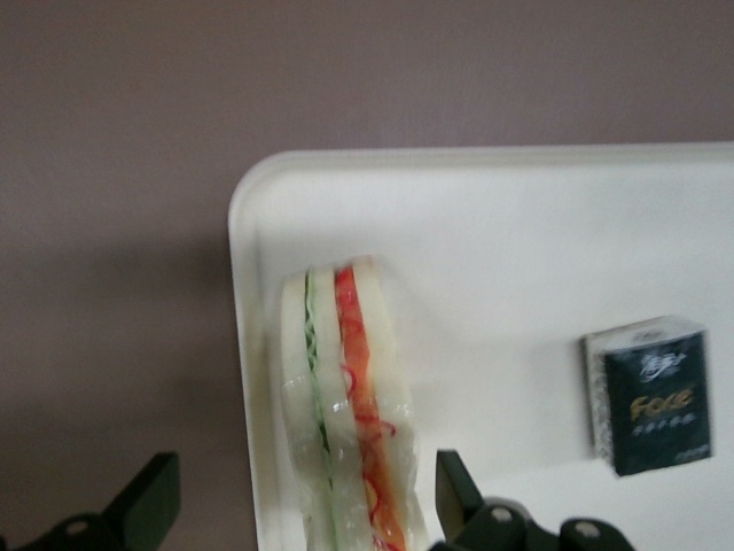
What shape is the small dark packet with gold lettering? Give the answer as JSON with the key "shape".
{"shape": "rectangular block"}

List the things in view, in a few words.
Sandwich, small dark packet, white tray, black gripper fingers

how far the cream tray seen at (516,230) from the sandwich seen at (344,402)
Answer in cm.
13.4 cm.

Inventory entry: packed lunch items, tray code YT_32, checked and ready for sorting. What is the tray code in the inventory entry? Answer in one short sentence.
The tray code is YT_32.

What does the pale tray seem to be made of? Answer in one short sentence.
It seems to be made of plastic.

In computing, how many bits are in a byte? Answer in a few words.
Eight bits

Pick the nearer of the sandwich seen at (344,402) and the cream tray seen at (516,230).
The sandwich.

